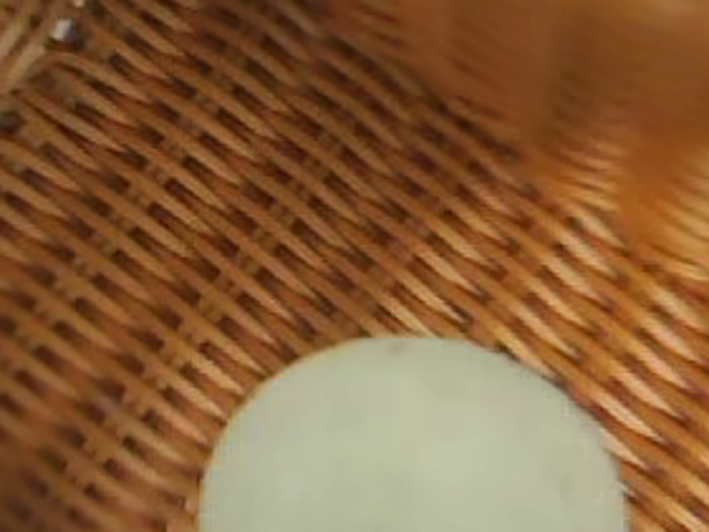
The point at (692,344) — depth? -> Its depth is about 238 mm.
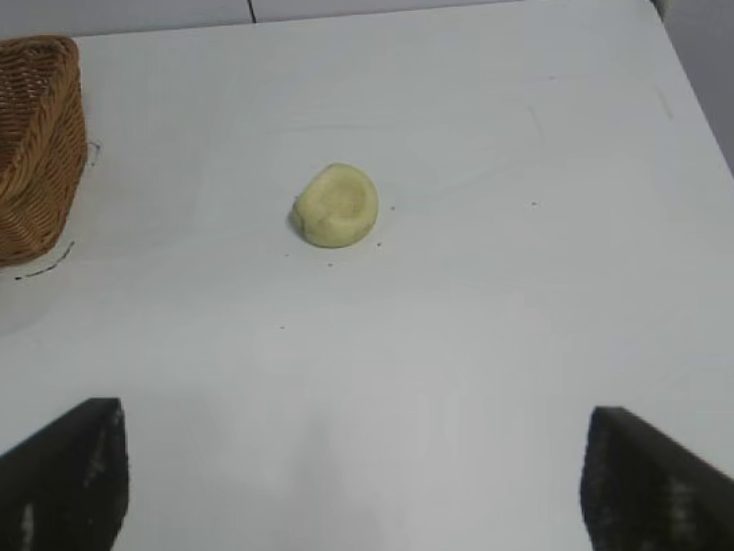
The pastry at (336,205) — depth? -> Its depth is about 474 mm.
